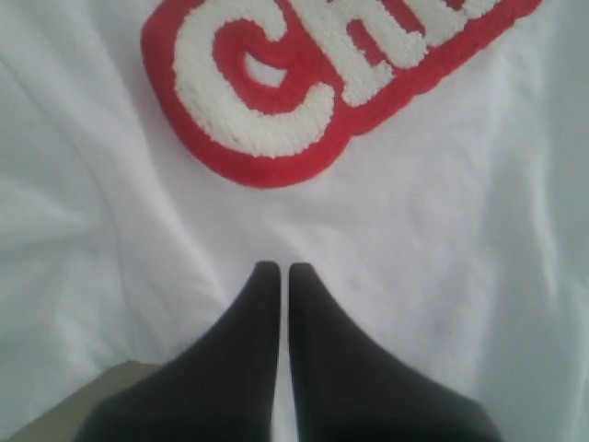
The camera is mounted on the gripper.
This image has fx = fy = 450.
Estimate how far pixel 15,168 lies from the lettering seen at 277,102 in the physical scene. Use centimeters. Tell me briefly.
About 9.3 centimetres, straight-line.
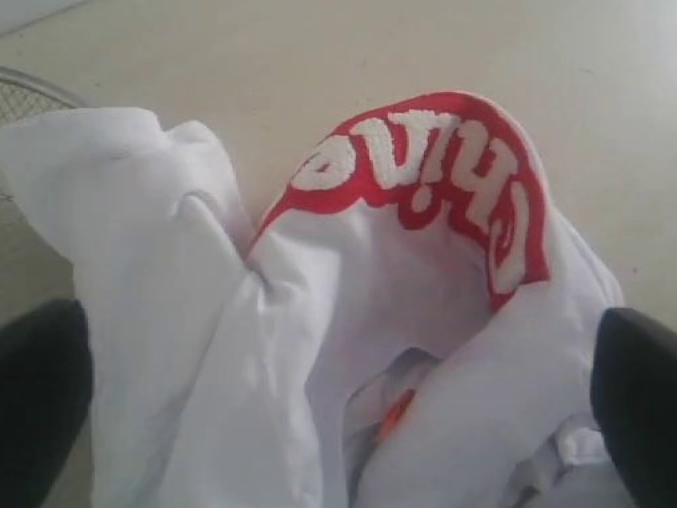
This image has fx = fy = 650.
Estimate how far pixel 556,186 lies from the T-shirt seen at 341,368 in the physical scene. Use centimeters. Tell me briefly.
About 21.1 centimetres, straight-line.
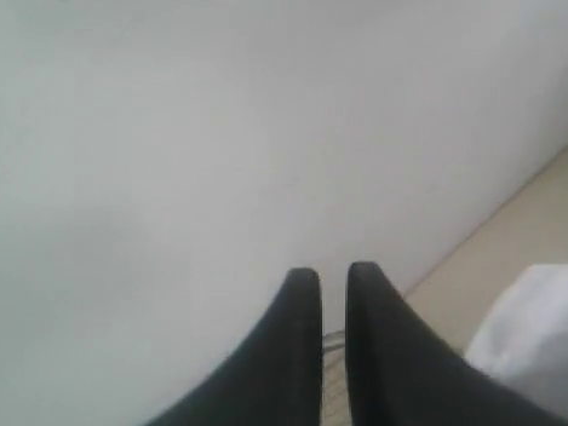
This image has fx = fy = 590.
Estimate how far pixel 445,274 lies from pixel 11,414 in the physical scene. Use centimeters. Tell me briefly.
About 22.9 centimetres, straight-line.
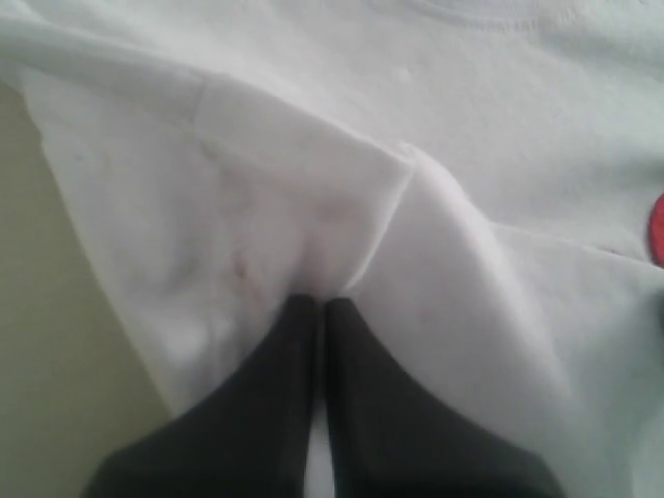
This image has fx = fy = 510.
Estimate how far pixel 438,46 lies from the shirt seen at 312,208 in the physical scene. Use centimeters. Tell me briefly.
About 6.6 centimetres, straight-line.
